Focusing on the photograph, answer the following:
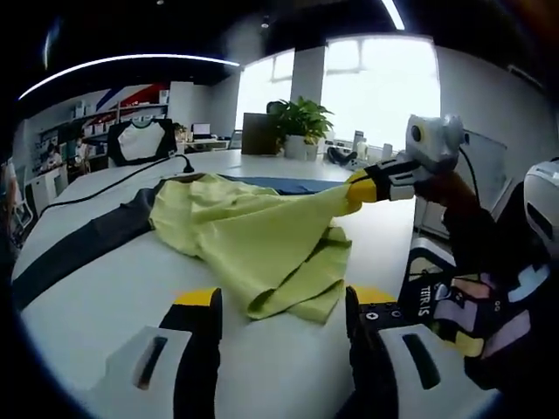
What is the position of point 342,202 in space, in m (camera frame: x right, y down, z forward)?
(0.070, -0.006, 0.219)

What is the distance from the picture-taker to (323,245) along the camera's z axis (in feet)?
0.678

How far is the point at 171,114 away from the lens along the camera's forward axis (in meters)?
3.688

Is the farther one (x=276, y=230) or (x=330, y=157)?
(x=330, y=157)

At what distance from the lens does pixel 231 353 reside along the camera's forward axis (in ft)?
0.274

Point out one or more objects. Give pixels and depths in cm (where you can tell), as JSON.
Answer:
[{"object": "potted plant", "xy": [299, 121], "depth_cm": 90.1}, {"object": "blue template strip", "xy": [293, 184], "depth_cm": 45.0}, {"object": "garment", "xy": [253, 236], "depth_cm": 19.1}, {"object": "dark strip", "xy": [78, 250]}]

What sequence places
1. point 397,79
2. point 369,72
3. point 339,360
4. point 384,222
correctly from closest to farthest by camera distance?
1. point 339,360
2. point 384,222
3. point 397,79
4. point 369,72

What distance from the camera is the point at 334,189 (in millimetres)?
225

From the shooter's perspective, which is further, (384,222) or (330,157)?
(330,157)

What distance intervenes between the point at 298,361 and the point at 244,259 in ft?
0.354

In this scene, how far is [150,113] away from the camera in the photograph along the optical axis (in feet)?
10.640

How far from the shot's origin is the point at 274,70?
113.79 inches

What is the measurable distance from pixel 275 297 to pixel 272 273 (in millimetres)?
26

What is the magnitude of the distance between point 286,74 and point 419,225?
129.11 inches

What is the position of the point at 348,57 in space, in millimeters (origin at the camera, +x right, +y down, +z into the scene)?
(924, -2253, 1935)

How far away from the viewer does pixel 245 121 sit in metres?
0.968

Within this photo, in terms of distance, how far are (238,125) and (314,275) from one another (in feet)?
14.556

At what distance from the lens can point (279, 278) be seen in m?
0.151
